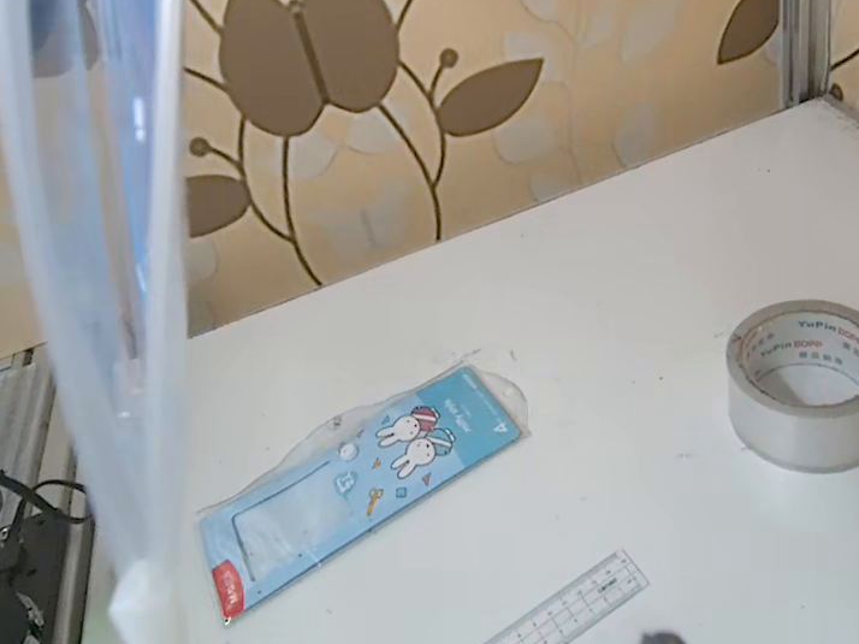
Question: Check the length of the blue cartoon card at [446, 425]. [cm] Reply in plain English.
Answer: At its longest, the blue cartoon card at [446, 425] measures roughly 21.7 cm.

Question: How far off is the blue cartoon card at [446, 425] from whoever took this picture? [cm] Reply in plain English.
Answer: From the viewpoint of this photo, the blue cartoon card at [446, 425] is 57.4 cm away.

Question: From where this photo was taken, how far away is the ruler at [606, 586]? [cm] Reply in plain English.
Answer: The ruler at [606, 586] sits 45.3 cm from the camera.

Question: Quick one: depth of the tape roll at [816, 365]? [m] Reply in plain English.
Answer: Along the camera's viewing axis, the tape roll at [816, 365] is 0.521 m out.

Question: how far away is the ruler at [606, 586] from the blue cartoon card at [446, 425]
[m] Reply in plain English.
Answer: The blue cartoon card at [446, 425] and the ruler at [606, 586] are 0.163 m apart.

